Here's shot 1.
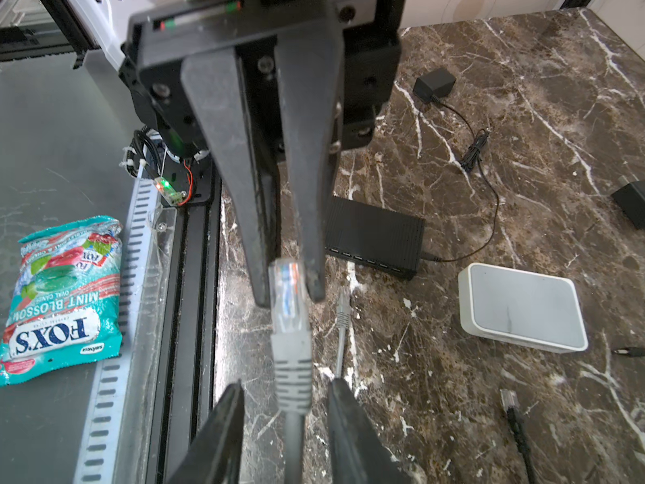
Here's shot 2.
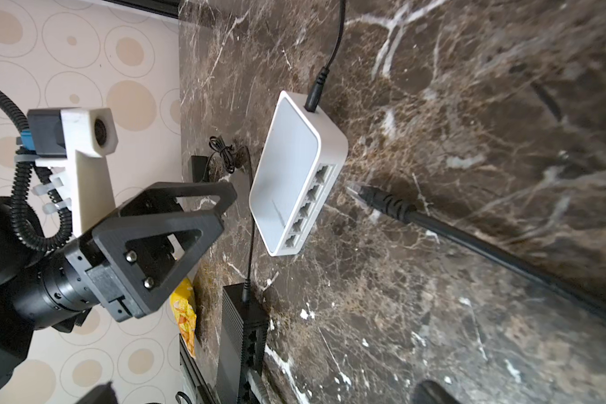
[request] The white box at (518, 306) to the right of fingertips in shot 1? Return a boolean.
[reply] True
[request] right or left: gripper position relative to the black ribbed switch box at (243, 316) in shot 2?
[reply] Right.
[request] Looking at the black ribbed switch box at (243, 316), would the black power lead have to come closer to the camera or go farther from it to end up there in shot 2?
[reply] Farther.
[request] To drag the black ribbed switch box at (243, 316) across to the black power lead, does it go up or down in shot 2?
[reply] Up.
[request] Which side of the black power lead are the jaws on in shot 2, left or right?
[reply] Left.
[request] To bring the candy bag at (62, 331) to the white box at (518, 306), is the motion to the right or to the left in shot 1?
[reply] Right.
